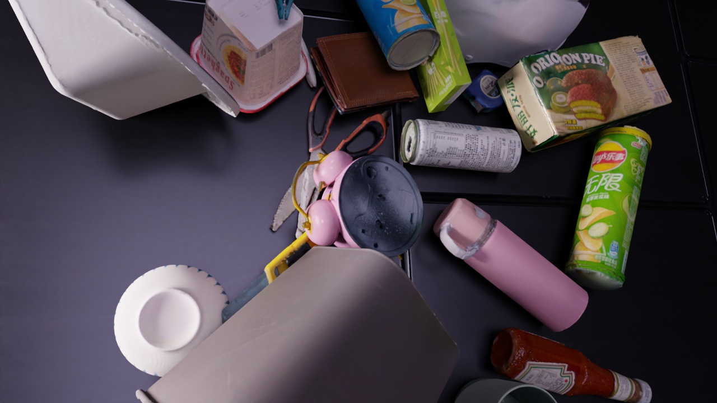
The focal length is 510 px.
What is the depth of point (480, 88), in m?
0.696
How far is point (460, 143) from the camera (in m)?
0.630
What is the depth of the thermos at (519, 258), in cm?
62.4
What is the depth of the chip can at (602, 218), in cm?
68.6
